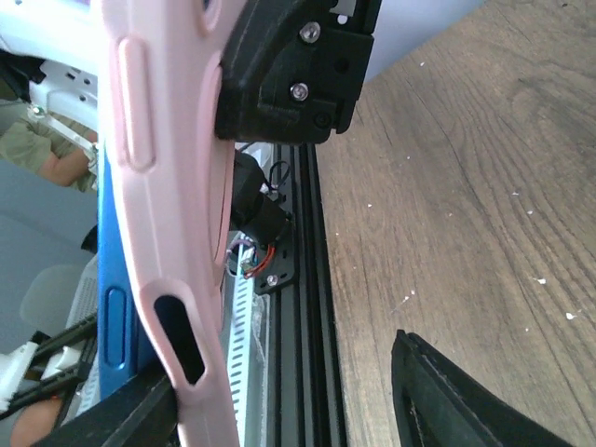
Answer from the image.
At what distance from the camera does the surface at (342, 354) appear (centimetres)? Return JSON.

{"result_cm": 37.3}

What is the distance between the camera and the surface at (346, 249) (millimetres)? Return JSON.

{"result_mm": 448}

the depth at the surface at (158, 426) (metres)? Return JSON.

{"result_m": 0.066}

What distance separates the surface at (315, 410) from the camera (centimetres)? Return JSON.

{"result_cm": 35.9}

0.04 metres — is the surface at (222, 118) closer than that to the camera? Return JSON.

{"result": false}

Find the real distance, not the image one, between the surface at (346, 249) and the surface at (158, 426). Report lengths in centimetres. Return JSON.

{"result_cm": 39.2}

